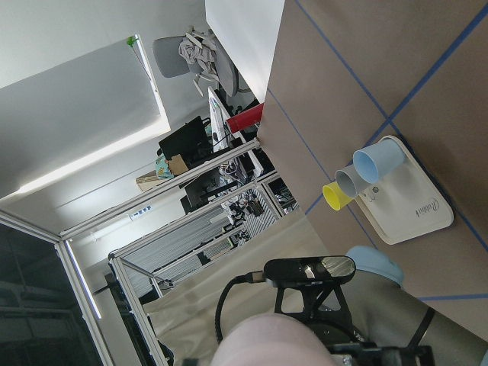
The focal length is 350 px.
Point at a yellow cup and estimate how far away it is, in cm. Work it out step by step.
Pixel: (334, 196)
Endpoints: (324, 185), (345, 205)
Apparent span = sqrt((345 - 324)^2 + (205 - 185)^2) = 29 px
Actual span: about 8.1 cm
Depth = focal length * actual span / apparent span = 350 * 8.1 / 29 = 97.8 cm
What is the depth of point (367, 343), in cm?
29.7
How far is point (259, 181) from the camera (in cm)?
216.0
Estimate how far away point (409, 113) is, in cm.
67.3
